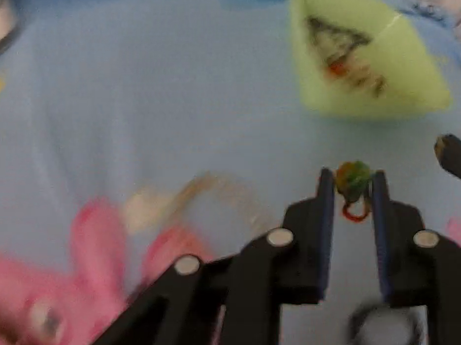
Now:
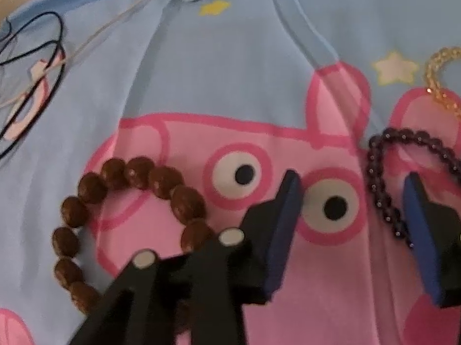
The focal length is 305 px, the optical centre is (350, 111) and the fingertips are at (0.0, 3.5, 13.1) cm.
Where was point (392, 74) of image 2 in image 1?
[140, 216]
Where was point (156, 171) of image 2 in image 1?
out of view
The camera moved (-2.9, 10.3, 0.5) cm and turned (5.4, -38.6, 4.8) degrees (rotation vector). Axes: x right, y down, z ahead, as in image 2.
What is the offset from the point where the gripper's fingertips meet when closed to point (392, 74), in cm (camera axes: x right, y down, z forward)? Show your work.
Same point in image 1: (140, 216)
Lens distortion: too large to triangulate
Depth ~ 17.2 cm
Right of the camera = (x - centre x) * depth / focal length = (392 - 350) * 17.2 / 305 = 2.4 cm
Down from the camera = (y - centre y) * depth / focal length = (74 - 111) * 17.2 / 305 = -2.1 cm
Offset = (right, down, depth) - fingertips = (2.4, -2.1, 17.2) - (0.0, 3.5, 13.1) = (2.4, -5.6, 4.1) cm
Between the fingers? no
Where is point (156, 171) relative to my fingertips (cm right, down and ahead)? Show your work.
Same point in image 1: out of view, so can't triangulate
Depth ~ 11.5 cm
Right of the camera ~ -8.7 cm
Down from the camera ~ 2.7 cm
Offset = (right, down, depth) - fingertips = (-8.7, 2.7, 11.5) - (0.0, 3.5, 13.1) = (-8.7, -0.8, -1.6) cm
Between the fingers? no
